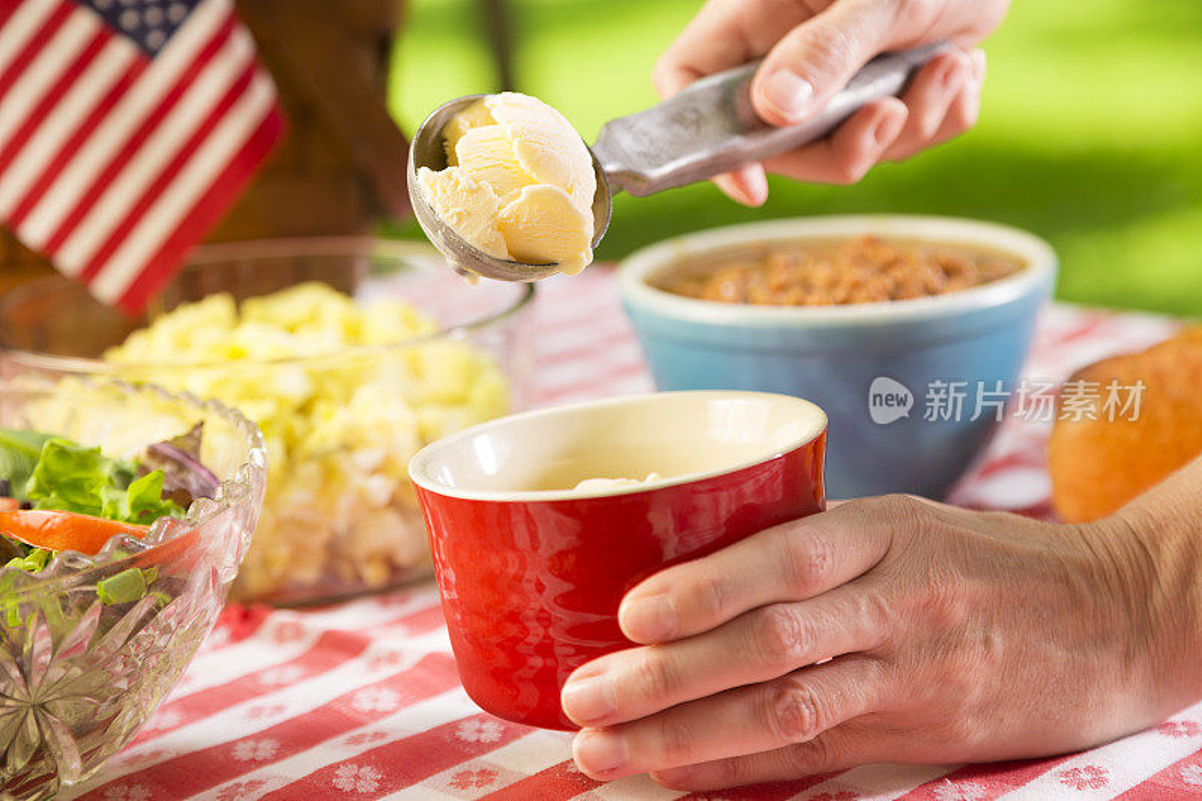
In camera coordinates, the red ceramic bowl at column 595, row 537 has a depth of 19.8 in.
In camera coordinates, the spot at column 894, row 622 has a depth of 20.8 in.
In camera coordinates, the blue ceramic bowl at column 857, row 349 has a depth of 26.6 in.
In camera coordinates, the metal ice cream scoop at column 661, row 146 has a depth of 23.2 in.
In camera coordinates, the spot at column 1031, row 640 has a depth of 21.5 in.
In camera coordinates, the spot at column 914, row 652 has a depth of 20.9 in.
